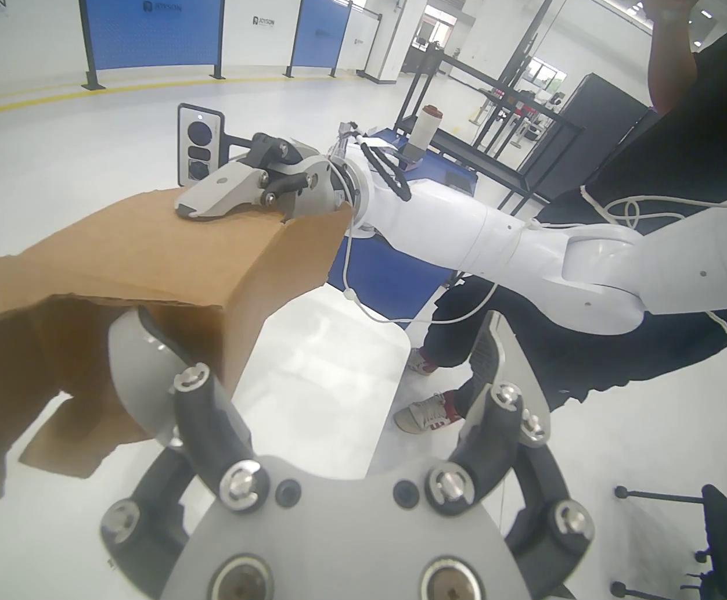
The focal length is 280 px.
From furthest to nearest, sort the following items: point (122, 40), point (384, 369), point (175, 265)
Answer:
point (122, 40)
point (384, 369)
point (175, 265)

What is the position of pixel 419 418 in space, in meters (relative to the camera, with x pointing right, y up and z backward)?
(0.231, -0.487, -1.148)

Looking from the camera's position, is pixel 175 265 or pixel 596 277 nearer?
pixel 175 265

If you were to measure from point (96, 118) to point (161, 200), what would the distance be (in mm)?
2825

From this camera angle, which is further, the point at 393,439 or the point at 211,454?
the point at 393,439

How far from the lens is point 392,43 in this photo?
4.737 metres

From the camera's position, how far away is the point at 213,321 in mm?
93

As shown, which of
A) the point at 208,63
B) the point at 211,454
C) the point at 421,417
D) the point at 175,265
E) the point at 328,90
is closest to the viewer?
the point at 211,454

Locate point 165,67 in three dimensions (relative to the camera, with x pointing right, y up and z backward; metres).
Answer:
(-1.955, 2.307, -2.485)

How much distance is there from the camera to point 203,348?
0.327 feet

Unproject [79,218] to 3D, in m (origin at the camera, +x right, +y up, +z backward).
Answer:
(-1.426, 0.413, -1.255)

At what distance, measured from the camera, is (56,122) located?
5.380ft

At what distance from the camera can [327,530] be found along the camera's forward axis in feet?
0.166

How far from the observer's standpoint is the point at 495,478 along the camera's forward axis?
65 mm

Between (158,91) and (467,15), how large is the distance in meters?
5.733

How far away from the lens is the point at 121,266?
9.1 centimetres

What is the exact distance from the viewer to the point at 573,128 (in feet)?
3.920

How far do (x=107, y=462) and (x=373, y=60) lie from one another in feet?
21.666

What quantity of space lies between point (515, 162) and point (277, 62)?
3.837m

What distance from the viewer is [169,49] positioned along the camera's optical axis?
7.909ft

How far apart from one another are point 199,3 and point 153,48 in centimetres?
64.7

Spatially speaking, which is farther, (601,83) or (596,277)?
(601,83)

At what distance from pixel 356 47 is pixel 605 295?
6139 mm
